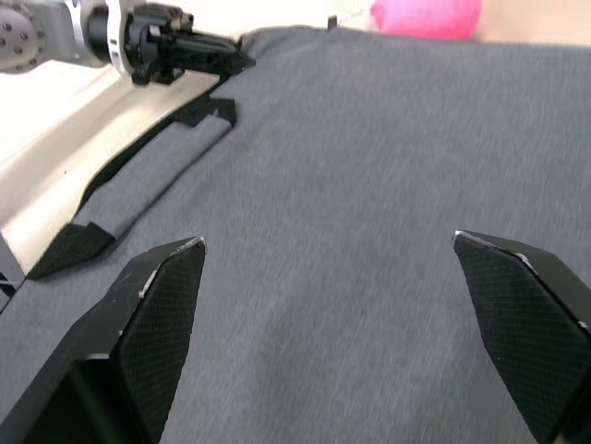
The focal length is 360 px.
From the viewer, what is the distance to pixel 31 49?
0.293 meters

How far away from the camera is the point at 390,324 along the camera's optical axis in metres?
0.152

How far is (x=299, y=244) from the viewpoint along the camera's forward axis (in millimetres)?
183

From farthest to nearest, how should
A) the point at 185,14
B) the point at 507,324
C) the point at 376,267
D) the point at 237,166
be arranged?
the point at 185,14, the point at 237,166, the point at 376,267, the point at 507,324

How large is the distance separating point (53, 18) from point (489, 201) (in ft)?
1.147

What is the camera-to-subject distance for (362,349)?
5.86 inches

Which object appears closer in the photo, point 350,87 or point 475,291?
point 475,291

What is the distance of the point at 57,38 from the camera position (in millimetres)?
301

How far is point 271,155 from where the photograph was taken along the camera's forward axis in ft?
0.729

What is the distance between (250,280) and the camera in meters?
0.177

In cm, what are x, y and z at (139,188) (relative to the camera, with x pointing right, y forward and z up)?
(-9.6, 22.4, 1.9)

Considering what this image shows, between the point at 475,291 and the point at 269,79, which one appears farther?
the point at 269,79

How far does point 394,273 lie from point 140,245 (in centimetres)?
14.0

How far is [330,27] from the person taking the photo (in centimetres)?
31.1

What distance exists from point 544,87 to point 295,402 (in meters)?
0.223

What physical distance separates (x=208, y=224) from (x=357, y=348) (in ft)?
0.346

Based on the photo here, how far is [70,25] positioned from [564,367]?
37.8 cm

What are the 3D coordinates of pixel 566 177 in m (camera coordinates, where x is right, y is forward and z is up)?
(0.134, 0.177, 0.021)

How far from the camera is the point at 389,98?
0.762 ft

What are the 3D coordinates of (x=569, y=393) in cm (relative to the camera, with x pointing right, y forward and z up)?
(4.7, 6.1, -3.0)

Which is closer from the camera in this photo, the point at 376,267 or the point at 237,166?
the point at 376,267

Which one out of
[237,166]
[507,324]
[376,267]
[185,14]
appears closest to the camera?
[507,324]
